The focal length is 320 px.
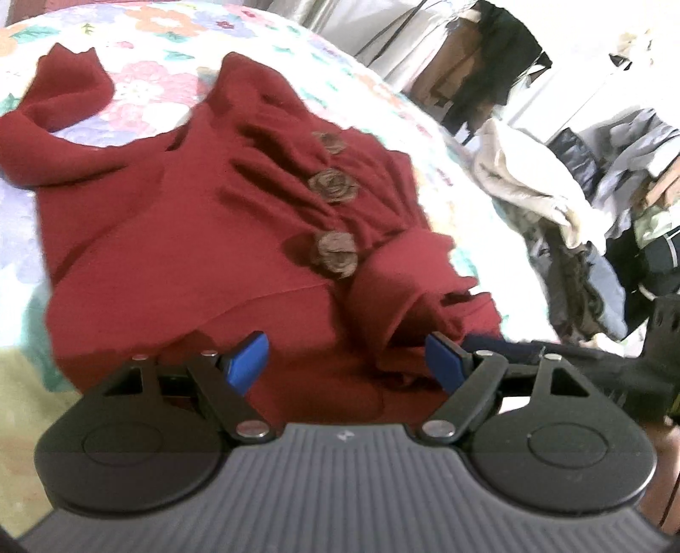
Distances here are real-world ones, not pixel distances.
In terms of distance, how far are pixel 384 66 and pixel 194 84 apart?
1001mm

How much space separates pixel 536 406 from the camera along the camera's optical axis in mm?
62

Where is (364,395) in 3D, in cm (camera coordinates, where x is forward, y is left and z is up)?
(19.6, -1.4, -8.2)

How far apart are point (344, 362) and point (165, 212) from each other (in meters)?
0.154

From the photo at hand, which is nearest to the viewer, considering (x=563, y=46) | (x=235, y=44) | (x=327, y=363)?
(x=327, y=363)

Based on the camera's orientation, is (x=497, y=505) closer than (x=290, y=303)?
Yes

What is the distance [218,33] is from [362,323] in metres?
0.587

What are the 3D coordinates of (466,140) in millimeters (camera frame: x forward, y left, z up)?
(1233, -534, 552)

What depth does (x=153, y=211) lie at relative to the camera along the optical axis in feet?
0.585

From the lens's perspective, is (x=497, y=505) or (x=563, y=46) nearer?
(x=497, y=505)

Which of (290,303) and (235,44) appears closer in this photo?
(290,303)

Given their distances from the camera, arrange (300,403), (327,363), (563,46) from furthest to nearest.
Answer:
(563,46) > (327,363) > (300,403)

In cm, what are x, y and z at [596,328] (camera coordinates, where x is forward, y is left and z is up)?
(48.4, -50.8, -11.9)

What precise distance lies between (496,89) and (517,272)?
2.875 ft

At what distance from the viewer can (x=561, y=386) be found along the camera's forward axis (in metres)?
0.076

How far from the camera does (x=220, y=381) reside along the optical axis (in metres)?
0.080

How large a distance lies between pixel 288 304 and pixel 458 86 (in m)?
1.237

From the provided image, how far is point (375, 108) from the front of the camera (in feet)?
2.056

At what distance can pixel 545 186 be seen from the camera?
0.650 metres

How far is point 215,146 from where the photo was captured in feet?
0.797

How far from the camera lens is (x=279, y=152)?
0.906 feet

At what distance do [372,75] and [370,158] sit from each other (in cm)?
65.1

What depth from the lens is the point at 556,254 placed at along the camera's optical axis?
0.639 meters
